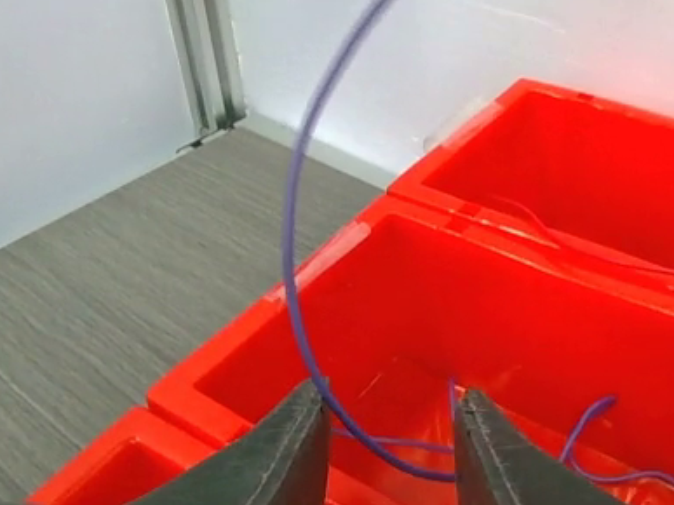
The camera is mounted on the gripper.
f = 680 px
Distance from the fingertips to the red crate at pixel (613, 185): 22 cm.
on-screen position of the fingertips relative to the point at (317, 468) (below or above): Above.
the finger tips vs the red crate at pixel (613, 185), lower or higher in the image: Lower.
